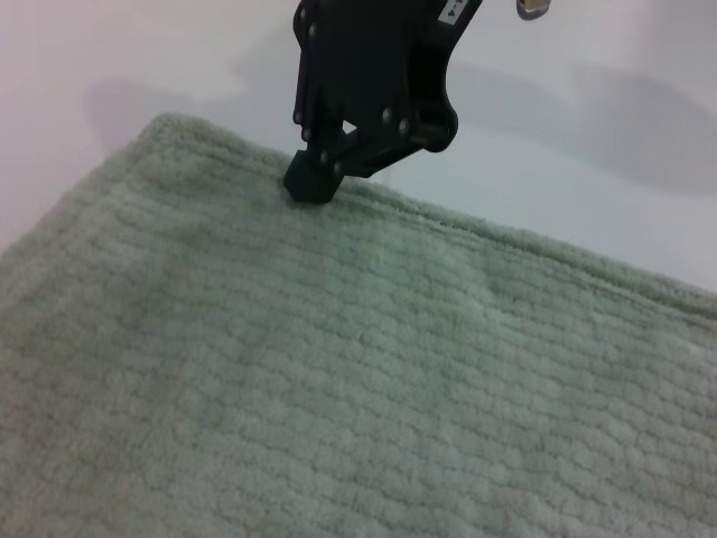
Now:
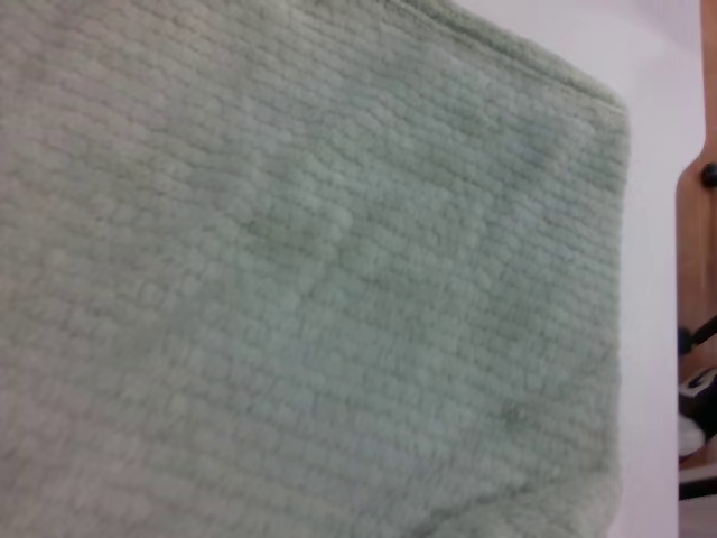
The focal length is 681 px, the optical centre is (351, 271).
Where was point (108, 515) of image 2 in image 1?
out of view
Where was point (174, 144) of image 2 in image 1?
[365, 496]
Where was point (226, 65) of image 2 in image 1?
[420, 385]
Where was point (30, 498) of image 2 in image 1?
out of view
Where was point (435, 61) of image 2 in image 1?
[669, 352]
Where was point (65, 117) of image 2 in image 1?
[242, 474]
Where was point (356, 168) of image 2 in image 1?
[597, 510]
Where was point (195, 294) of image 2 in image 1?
out of view
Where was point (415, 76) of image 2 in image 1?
[648, 374]
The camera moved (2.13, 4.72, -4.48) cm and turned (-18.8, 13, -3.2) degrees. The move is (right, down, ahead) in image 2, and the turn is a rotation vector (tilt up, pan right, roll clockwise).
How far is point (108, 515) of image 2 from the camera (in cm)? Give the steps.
Match in image 1: out of view, so can't triangulate
Depth by eye ≈ 21.6 cm
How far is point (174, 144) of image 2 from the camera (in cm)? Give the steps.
Match in image 1: (365, 496)
Lens distortion: small
With the camera's turn undone = (365, 496) rotated by (18.8, -13, 3.2) degrees = (204, 262)
Parallax in y = 262 - 144 = 118 px
Pixels from centre = 262 - 271 = -9 px
Depth = (focal length · move down - pixels from centre · move ahead) / parallax = (681 · 4.72 - (-9) · (-4.48)) / 118 = (3214.32 - 40.32) / 118 = 3174 / 118 = 26.9 cm
